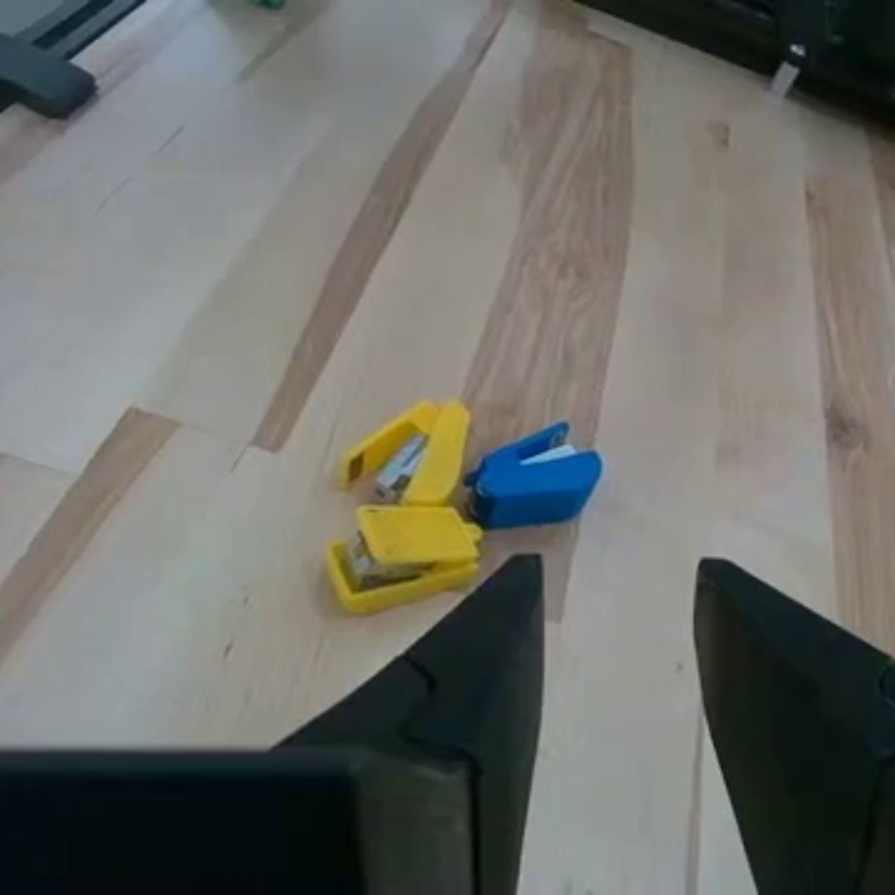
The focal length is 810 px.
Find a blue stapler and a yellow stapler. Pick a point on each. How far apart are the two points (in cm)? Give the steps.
Blue stapler: at (535, 476), depth ≈ 23.2 cm
Yellow stapler: at (408, 558), depth ≈ 20.4 cm
Difference in the image plane ≈ 3.7 cm
Depth difference = 23.2 - 20.4 = 2.8 cm
Total distance = sqrt(difference in the image plane^2 + depth difference^2) = sqrt(3.7^2 + 2.8^2) = 4.6 cm
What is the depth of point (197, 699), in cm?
18.6
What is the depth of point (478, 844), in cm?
6.1
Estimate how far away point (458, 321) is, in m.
0.28
